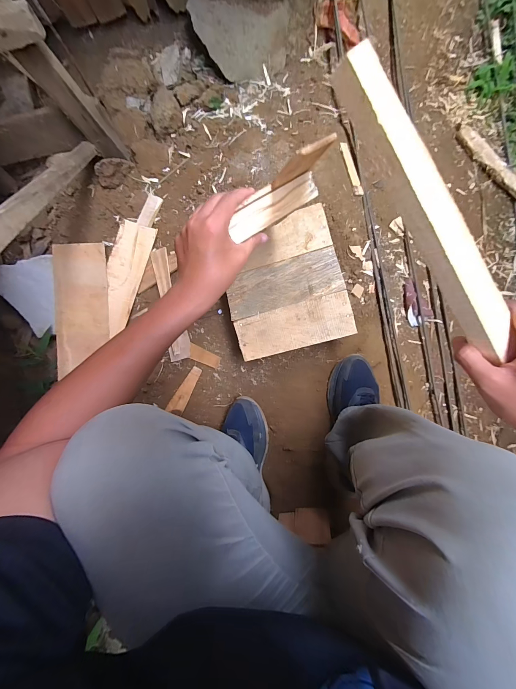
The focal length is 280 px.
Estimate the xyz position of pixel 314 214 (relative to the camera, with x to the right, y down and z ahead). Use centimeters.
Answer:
(11.4, -26.0, 55.2)

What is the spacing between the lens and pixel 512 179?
26.87 inches

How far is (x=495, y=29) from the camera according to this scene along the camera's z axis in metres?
0.753

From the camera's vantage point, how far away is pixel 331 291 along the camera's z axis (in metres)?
0.546

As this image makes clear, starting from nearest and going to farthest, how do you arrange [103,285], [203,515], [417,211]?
[417,211] < [203,515] < [103,285]

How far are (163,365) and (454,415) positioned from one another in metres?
0.722

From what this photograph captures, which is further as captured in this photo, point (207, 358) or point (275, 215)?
point (207, 358)

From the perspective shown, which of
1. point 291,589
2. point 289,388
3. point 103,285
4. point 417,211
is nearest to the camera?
point 417,211

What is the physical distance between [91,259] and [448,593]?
82.9 cm

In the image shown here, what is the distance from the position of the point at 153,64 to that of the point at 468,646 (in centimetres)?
122.0

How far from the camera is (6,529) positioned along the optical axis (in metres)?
0.200

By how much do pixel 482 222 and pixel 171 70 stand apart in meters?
0.934

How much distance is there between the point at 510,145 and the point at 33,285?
1.291 m

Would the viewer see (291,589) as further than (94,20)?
No

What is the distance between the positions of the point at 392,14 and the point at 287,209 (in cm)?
86.9

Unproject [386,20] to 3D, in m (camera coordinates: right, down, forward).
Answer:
(0.346, -0.875, 0.745)

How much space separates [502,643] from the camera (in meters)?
0.134

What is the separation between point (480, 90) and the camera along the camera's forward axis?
0.753m

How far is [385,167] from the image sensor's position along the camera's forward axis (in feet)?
0.757

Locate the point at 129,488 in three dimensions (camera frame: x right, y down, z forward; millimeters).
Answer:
(-106, 119, 229)

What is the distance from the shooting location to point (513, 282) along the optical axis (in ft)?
2.250

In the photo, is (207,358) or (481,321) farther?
(207,358)

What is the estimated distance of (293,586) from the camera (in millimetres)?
356
